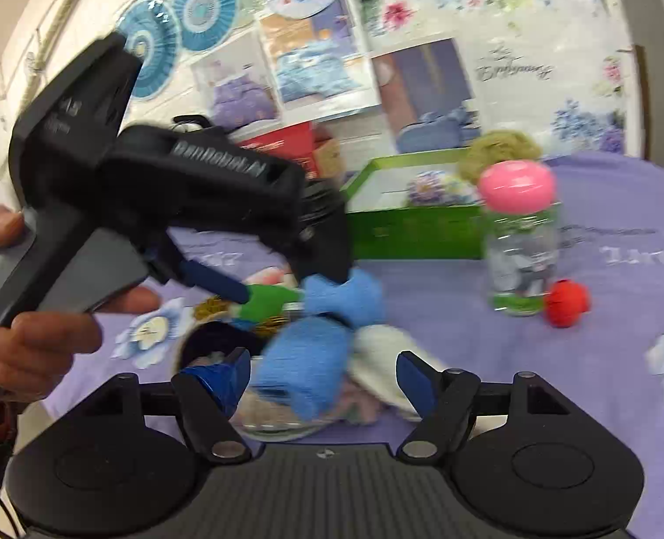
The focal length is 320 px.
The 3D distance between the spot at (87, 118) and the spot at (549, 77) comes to 24.4 inches.
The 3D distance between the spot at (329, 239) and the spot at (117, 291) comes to 8.1 inches.
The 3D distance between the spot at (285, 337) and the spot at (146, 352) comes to 10.4 inches.
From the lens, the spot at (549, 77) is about 15.5 inches away.
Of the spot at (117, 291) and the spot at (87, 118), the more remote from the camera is the spot at (117, 291).
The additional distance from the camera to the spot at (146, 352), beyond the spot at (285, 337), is 6.1 inches.
